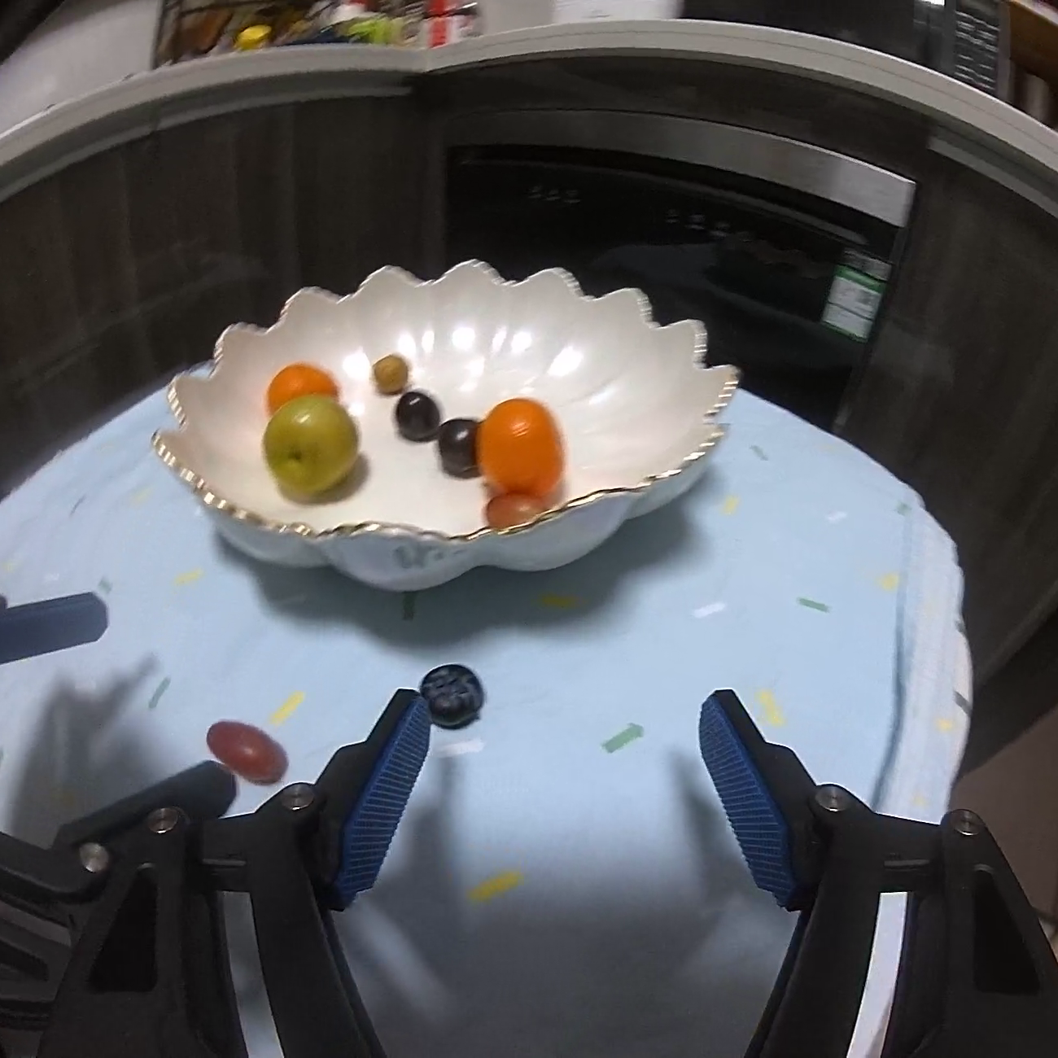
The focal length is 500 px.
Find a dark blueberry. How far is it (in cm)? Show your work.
Pixel: (450, 688)
Opposite edges: (441, 665), (465, 724)
Size in the image = sqrt((465 - 441)**2 + (724 - 665)**2) = 64 px
Real size ~ 2.1 cm
Distance from the camera = focal length * real size / size in the image = 500 * 2.1 / 64 = 16.4 cm
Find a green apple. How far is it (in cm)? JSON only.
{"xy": [310, 439], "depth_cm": 19.8}
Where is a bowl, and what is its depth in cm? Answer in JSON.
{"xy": [636, 402], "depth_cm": 27.2}
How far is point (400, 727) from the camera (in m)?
0.096
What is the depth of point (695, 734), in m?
0.161
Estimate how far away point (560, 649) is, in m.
0.184
